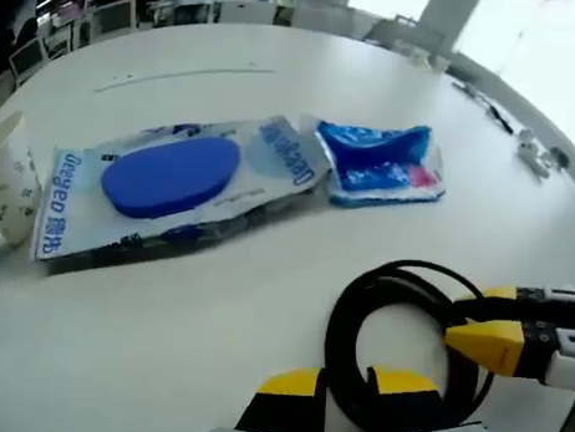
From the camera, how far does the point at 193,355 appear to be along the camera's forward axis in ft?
0.36

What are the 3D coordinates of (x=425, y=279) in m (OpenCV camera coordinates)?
(0.096, 0.043, 0.163)

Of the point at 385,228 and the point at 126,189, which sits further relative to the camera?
the point at 385,228

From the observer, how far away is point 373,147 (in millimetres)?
218

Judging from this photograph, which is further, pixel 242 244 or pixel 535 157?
pixel 535 157

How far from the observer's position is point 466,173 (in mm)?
293

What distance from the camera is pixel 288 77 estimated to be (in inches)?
14.51

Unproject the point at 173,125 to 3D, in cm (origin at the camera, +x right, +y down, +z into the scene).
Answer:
(-11.6, -9.3, 23.7)

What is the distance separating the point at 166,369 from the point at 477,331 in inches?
6.42

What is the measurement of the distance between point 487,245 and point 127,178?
1.044 ft

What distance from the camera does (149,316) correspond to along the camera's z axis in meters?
0.12

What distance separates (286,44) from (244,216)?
0.58 m

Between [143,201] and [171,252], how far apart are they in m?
0.04

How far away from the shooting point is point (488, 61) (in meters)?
1.55

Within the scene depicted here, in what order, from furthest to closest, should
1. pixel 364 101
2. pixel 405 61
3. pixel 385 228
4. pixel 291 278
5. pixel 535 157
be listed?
pixel 405 61 > pixel 535 157 > pixel 364 101 > pixel 385 228 > pixel 291 278

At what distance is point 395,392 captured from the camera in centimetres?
6.7

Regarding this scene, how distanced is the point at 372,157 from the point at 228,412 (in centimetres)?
21.9

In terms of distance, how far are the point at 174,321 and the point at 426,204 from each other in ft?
0.73

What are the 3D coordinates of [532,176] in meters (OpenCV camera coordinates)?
(0.564, -0.126, 0.422)

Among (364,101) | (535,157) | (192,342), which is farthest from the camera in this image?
(535,157)

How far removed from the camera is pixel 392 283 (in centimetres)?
15.0

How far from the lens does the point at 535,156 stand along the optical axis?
46.2 centimetres

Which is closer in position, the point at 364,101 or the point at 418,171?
the point at 418,171
